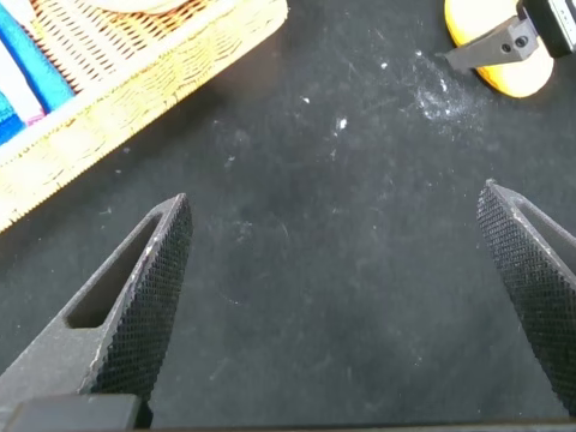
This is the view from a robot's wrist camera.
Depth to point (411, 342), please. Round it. Approximately 11 inches.
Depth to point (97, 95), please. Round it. Approximately 9 inches.
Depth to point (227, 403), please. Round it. Approximately 10 inches.
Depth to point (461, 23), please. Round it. Approximately 12 inches.
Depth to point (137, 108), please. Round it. Approximately 11 inches.
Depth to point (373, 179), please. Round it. Approximately 12 inches.
